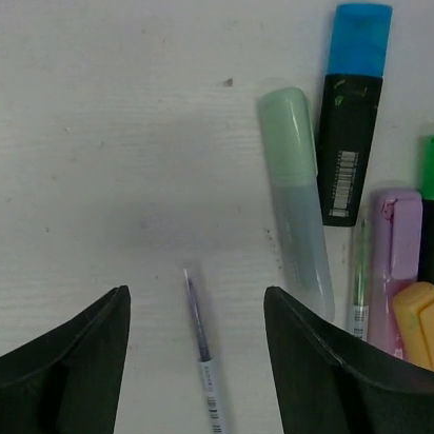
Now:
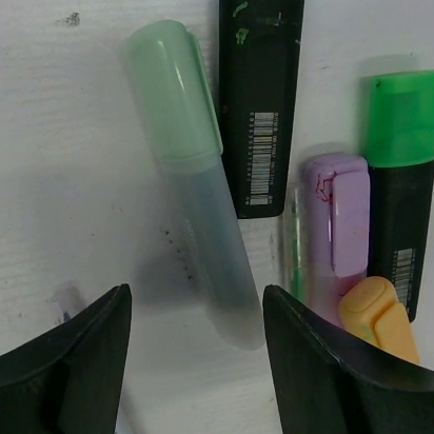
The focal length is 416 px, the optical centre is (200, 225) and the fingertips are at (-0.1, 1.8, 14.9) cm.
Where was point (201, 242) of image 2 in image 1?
[294, 238]
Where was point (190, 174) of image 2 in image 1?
[293, 186]
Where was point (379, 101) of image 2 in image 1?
[433, 152]
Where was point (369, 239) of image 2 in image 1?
[419, 252]
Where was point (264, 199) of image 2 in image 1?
[343, 213]
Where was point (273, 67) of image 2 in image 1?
[358, 122]
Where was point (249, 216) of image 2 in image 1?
[330, 224]
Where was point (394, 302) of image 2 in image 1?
out of view
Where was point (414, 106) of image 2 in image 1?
out of view
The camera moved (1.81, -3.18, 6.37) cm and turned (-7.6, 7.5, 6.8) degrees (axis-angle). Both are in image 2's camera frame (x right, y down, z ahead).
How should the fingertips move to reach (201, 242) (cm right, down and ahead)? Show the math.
In image 1: (294, 238)
Lens distortion: small
Corrected for the turn = (294, 238) rotated by (7.6, -7.5, -6.8) degrees = (236, 175)
Parallax in y = 175 − 242 = -67 px
Pixels from centre = 175 − 225 = -50 px
Depth = (focal length × move down − pixels from centre × move ahead) ÷ parallax = (416 × (-3.18) − (-50) × 6.37) ÷ (-67) = (-1322.88 − (-318.5)) ÷ (-67) = -1004.38 ÷ (-67) = 15.0 cm
Right of the camera = (x − centre x) × depth ÷ focal length = (201 − 200) × 15.0 ÷ 416 = 0.0 cm
Down from the camera = (y − centre y) × depth ÷ focal length = (242 − 225) × 15.0 ÷ 416 = 0.6 cm
Offset = (right, down, depth) − fingertips = (0.0, 0.6, 15.0) − (-0.1, 1.8, 14.9) = (0.1, -1.2, 0.1) cm
Between the fingers? maybe
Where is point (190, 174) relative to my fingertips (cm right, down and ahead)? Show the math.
In image 1: (293, 186)
Lens distortion: small
Corrected for the turn = (293, 186) rotated by (7.6, -7.5, -6.8) degrees = (230, 123)
Parallax in y = 123 − 174 = -51 px
Pixels from centre = 123 − 225 = -102 px
Depth = (focal length × move down − pixels from centre × move ahead) ÷ parallax = (416 × (-3.18) − (-102) × 6.37) ÷ (-51) = (-1322.88 − (-649.74)) ÷ (-51) = -673.14 ÷ (-51) = 13.2 cm
Right of the camera = (x − centre x) × depth ÷ focal length = (190 − 200) × 13.2 ÷ 416 = -0.3 cm
Down from the camera = (y − centre y) × depth ÷ focal length = (174 − 225) × 13.2 ÷ 416 = -1.6 cm
Offset = (right, down, depth) − fingertips = (-0.3, -1.6, 13.2) − (-0.1, 1.8, 14.9) = (-0.2, -3.4, -1.7) cm
Between the fingers? no
